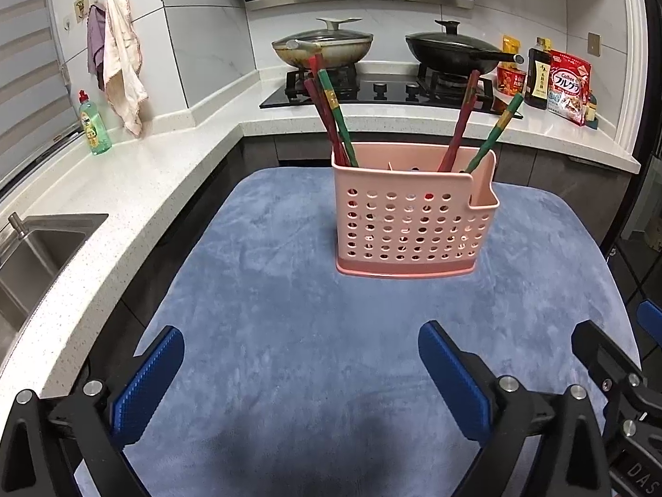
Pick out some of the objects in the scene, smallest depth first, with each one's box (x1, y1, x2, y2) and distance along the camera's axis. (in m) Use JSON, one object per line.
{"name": "green chopstick", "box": [464, 93, 524, 173], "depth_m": 0.170}
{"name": "green chopstick", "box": [318, 69, 359, 167], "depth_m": 0.237}
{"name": "red chopstick", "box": [304, 77, 350, 167], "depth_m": 0.265}
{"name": "red chopstick", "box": [437, 69, 481, 172], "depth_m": 0.277}
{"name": "pink plastic basket", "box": [332, 142, 499, 278], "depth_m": 0.280}
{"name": "black wok", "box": [406, 20, 524, 76], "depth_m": 0.598}
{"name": "green dish soap bottle", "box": [79, 90, 112, 155], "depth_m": 0.719}
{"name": "black gas stove", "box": [260, 65, 506, 115], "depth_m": 0.721}
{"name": "red snack bag", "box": [497, 66, 527, 96], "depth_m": 0.739}

